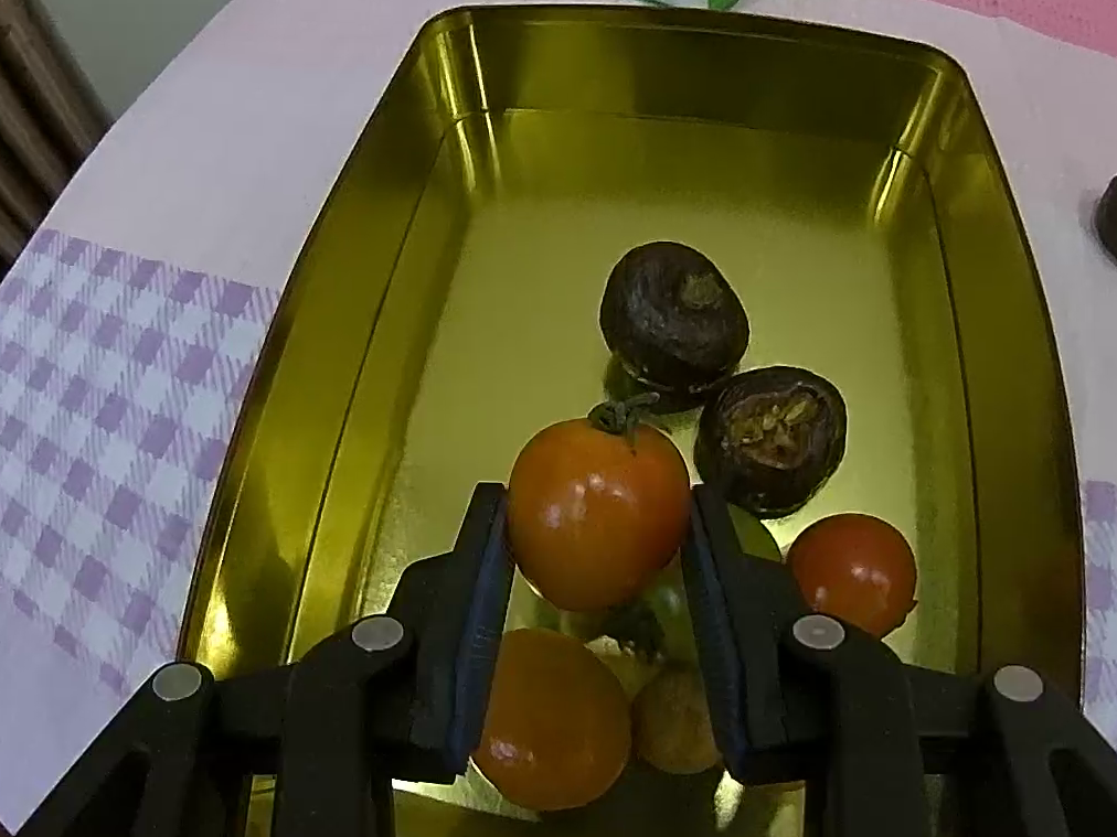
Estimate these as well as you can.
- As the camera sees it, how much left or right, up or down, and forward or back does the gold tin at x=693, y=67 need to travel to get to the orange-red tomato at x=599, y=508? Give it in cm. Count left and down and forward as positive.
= [3.1, 11.5, -10.8]
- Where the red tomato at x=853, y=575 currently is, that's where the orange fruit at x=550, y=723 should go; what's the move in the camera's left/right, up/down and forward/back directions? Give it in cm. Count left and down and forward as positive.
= [-6.2, -2.3, 1.6]
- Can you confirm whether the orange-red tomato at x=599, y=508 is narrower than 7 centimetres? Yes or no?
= Yes.
